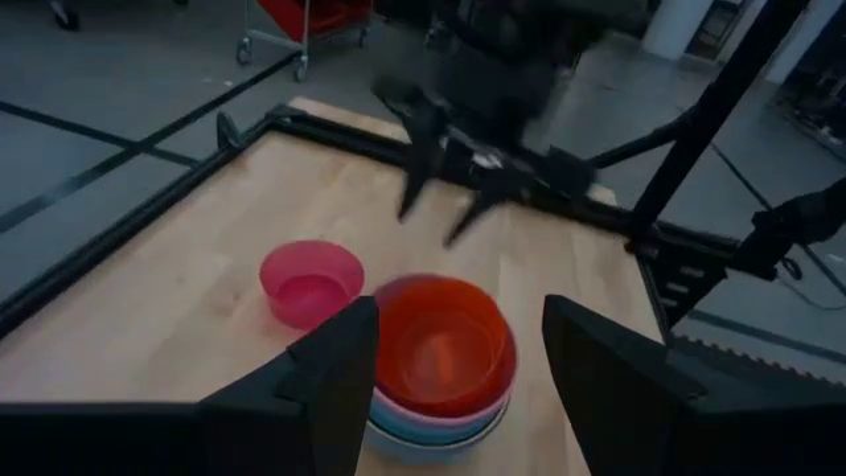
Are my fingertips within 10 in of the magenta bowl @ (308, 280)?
No
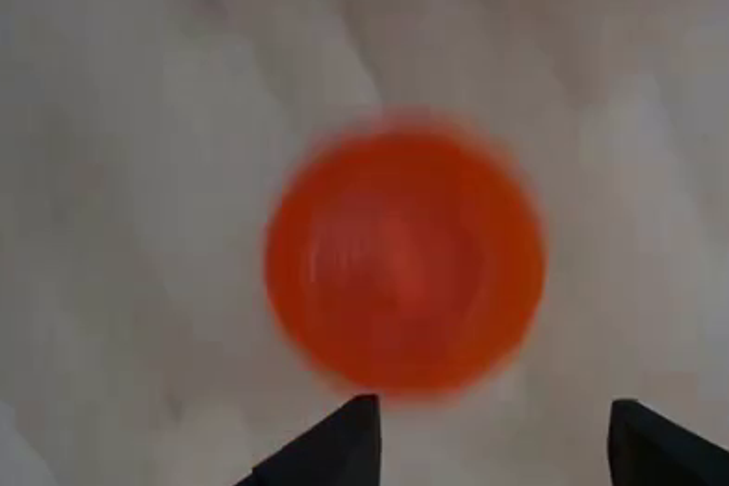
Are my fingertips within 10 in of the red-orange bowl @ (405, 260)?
Yes
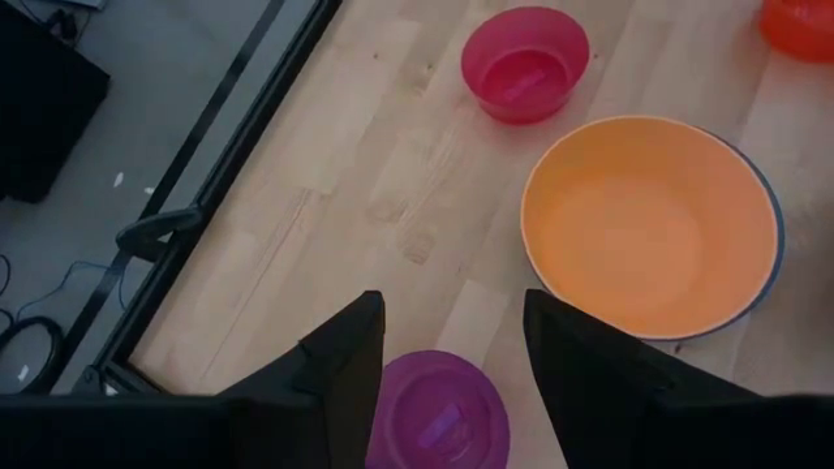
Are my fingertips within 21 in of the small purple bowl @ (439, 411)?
Yes
